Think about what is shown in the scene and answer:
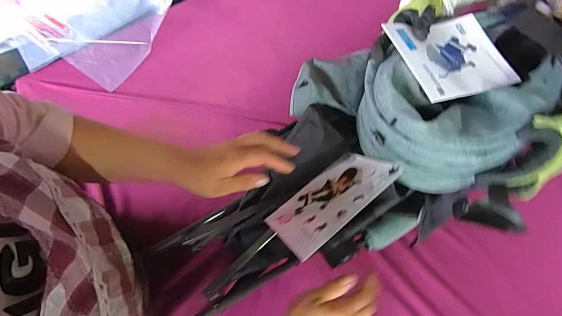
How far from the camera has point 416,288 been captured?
60.7 centimetres

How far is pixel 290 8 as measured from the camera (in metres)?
0.826

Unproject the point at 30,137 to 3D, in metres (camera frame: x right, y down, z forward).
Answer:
(-0.274, -0.022, 0.322)

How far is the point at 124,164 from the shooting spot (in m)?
0.378

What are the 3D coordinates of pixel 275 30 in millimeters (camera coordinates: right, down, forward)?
(-15, -352, 808)

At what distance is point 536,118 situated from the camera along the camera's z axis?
374 millimetres

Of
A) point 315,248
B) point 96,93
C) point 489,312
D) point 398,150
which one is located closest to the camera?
point 315,248

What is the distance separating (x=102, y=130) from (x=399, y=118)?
0.396 m

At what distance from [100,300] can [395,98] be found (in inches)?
16.19

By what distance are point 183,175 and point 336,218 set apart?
21.4 centimetres

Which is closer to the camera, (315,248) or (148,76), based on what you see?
(315,248)

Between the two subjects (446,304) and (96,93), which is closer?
(446,304)

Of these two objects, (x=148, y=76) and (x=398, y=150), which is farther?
(x=148, y=76)

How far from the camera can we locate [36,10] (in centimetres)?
74.0

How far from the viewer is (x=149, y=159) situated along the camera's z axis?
1.257ft

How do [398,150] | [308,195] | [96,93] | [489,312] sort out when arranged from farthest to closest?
[96,93], [489,312], [308,195], [398,150]

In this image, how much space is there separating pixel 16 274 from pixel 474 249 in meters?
0.741

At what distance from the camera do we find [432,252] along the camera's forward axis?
0.635 metres

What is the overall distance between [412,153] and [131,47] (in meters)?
0.714

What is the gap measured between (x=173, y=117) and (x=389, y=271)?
1.957 ft

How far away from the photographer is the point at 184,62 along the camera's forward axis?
75.4 centimetres

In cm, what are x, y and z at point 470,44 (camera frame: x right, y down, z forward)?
(32.3, -19.4, 50.2)

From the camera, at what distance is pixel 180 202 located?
65.7 cm
